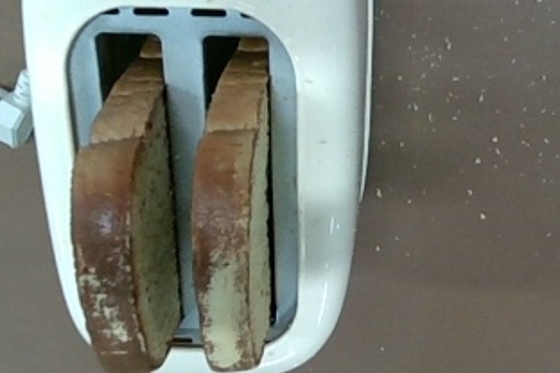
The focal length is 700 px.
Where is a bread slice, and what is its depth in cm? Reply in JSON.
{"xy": [232, 165], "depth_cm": 22.3}
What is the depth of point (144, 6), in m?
0.258
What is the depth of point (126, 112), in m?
0.251
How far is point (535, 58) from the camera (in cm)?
42.5
